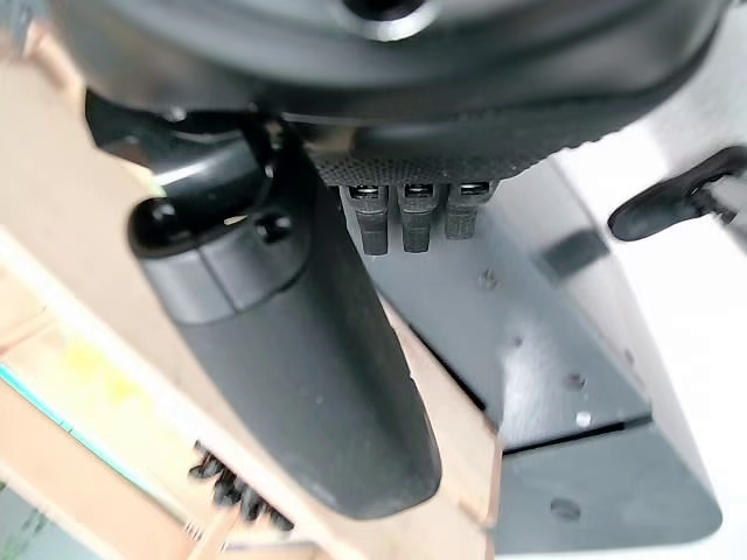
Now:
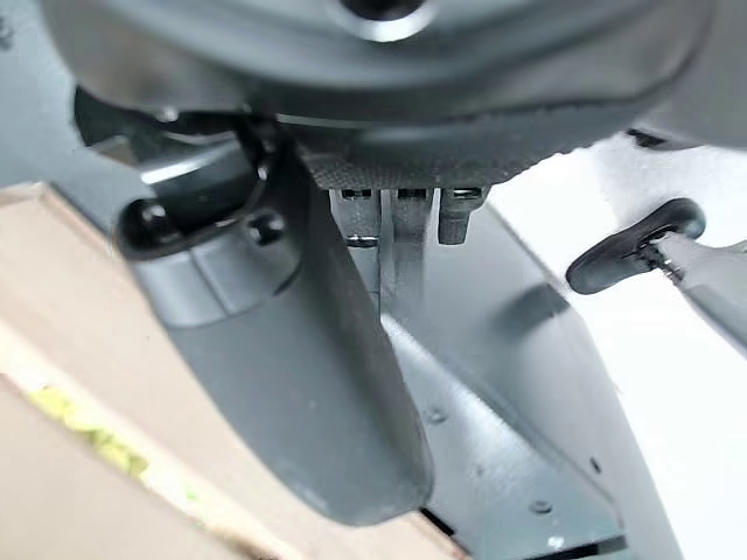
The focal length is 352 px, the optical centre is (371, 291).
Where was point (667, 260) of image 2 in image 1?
[718, 204]
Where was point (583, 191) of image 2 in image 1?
[637, 132]
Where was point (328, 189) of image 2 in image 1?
on the gripper
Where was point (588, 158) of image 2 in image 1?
hidden
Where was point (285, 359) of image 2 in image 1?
moved
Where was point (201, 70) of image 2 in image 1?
on the gripper
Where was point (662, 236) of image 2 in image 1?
[716, 180]
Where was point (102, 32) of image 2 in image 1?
on the gripper
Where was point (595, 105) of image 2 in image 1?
on the gripper
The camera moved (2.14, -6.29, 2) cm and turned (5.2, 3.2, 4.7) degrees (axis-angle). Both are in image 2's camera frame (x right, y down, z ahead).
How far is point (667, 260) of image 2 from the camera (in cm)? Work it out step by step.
In image 1: (718, 204)
Lens distortion: small
Corrected for the turn = (718, 204) rotated by (-5.2, -3.2, -4.7) degrees = (668, 215)
Parallax in y = 215 − 260 = -45 px
Pixels from centre = 215 − 291 = -76 px
Depth = (focal length × move down − pixels from centre × move ahead) ÷ parallax = (352 × (-6.29) − (-76) × 2) ÷ (-45) = (-2214.08 − (-152)) ÷ (-45) = -2062.08 ÷ (-45) = 45.8 cm
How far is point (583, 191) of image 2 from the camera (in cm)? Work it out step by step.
In image 1: (637, 132)
Lens distortion: small
Corrected for the turn = (637, 132) rotated by (-5.2, -3.2, -4.7) degrees = (587, 155)
Parallax in y = 155 − 191 = -36 px
Pixels from centre = 155 − 291 = -136 px
Depth = (focal length × move down − pixels from centre × move ahead) ÷ parallax = (352 × (-6.29) − (-136) × 2) ÷ (-36) = (-2214.08 − (-272)) ÷ (-36) = -1942.08 ÷ (-36) = 53.9 cm
